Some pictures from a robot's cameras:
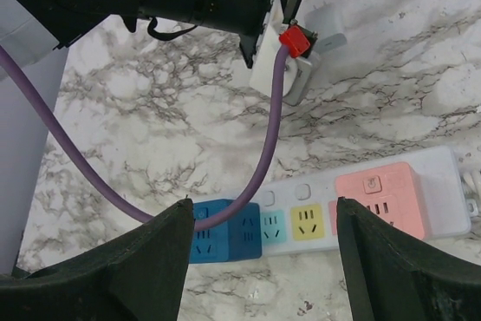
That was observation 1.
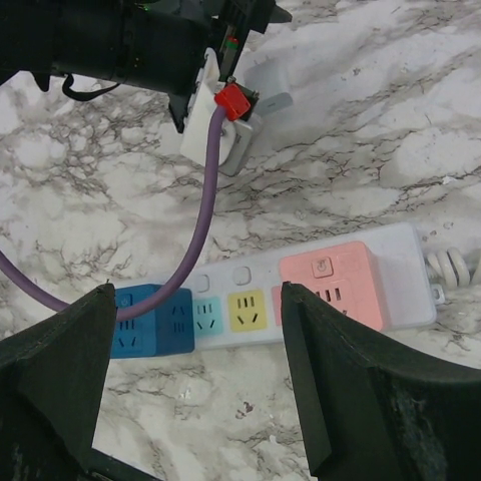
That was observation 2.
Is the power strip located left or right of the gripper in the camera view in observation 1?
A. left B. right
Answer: B
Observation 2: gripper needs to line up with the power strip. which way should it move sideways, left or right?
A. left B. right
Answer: B
